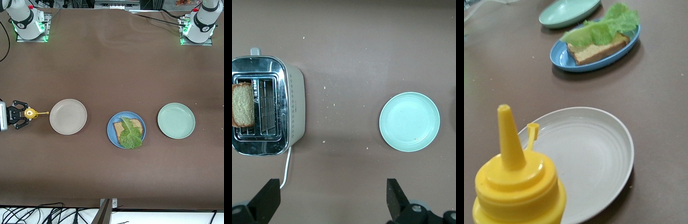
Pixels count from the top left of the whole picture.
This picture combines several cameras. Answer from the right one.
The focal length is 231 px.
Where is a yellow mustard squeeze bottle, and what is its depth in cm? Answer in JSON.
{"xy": [517, 206], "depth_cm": 9.5}
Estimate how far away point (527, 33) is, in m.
0.759
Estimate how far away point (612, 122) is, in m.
0.327
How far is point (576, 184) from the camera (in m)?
0.299
